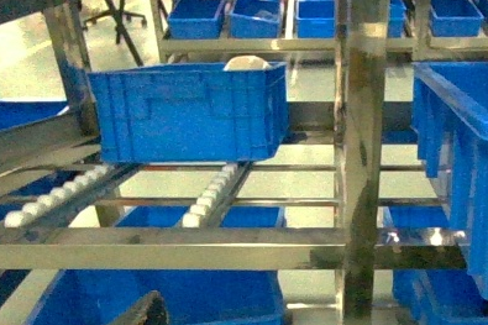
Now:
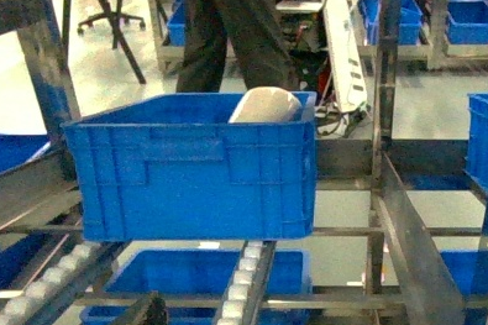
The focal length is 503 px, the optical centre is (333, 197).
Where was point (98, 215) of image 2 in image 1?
[113, 142]
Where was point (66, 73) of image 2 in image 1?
[83, 46]
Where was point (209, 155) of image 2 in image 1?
[194, 94]
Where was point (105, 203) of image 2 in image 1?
[118, 133]
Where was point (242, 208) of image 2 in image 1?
[220, 136]
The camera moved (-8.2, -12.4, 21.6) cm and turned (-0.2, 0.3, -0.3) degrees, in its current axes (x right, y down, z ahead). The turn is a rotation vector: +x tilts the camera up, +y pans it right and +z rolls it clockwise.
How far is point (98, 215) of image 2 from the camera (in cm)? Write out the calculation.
In image 1: (113, 142)
Lens distortion: small
Without the rotation = (113, 142) rotated by (0.2, -0.3, 0.3) degrees = (110, 139)
Disparity in y = 139 - 215 = -76 px
Pixels from centre = 139 - 197 = -58 px
Depth = (focal length × move down - pixels from centre × move ahead) / disparity = (503 × (-12.4) - (-58) × 21.6) / (-76) = (-6237.2 - (-1252.8)) / (-76) = -4984.4 / (-76) = 65.6 cm
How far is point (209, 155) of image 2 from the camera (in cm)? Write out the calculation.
In image 1: (194, 94)
Lens distortion: small
Without the rotation = (194, 94) rotated by (0.2, -0.3, 0.3) degrees = (192, 91)
Disparity in y = 91 - 155 = -64 px
Pixels from centre = 91 - 197 = -106 px
Depth = (focal length × move down - pixels from centre × move ahead) / disparity = (503 × (-12.4) - (-106) × 21.6) / (-64) = (-6237.2 - (-2289.6)) / (-64) = -3947.6 / (-64) = 61.7 cm
